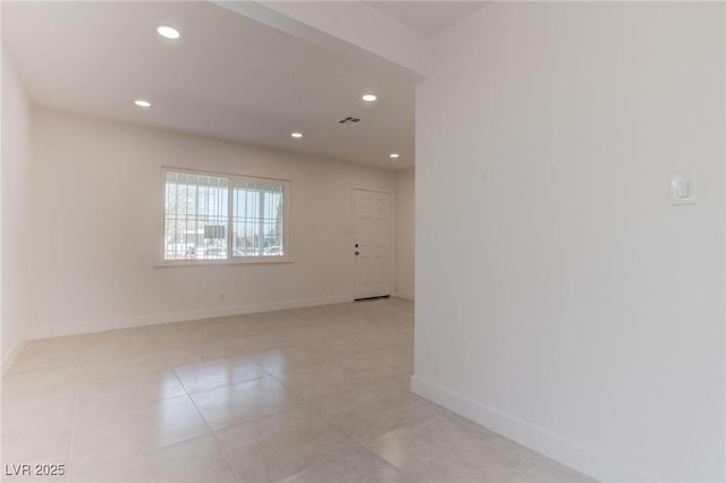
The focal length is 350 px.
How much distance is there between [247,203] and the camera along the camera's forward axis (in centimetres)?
572

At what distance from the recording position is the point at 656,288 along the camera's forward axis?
156 cm

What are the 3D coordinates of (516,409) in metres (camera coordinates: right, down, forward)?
(0.91, 1.00, 2.07)

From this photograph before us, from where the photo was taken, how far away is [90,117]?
14.5ft

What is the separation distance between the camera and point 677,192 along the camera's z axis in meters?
1.51

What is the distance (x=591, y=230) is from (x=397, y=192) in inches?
235

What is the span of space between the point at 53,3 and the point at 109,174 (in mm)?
2661

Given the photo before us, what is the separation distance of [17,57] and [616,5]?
436cm

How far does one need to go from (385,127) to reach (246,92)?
1829 millimetres

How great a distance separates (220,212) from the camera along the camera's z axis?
17.9 feet

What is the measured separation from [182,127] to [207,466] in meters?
4.37

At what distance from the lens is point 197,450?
6.35ft

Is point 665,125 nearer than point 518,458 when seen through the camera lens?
Yes

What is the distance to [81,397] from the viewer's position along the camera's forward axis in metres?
2.57

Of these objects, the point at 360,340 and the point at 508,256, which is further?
the point at 360,340

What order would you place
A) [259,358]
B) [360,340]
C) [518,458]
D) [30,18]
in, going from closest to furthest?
[518,458], [30,18], [259,358], [360,340]

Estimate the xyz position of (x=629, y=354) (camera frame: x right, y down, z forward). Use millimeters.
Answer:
(1250, 530, 1640)

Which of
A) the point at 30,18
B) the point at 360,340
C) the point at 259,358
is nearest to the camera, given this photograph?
the point at 30,18

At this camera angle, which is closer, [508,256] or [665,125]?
[665,125]

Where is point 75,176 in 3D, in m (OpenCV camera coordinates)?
(-3.58, -0.81, 4.34)

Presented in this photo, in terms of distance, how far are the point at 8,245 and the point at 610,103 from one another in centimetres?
476

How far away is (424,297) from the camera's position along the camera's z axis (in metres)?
2.66

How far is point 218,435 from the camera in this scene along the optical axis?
2.09 meters
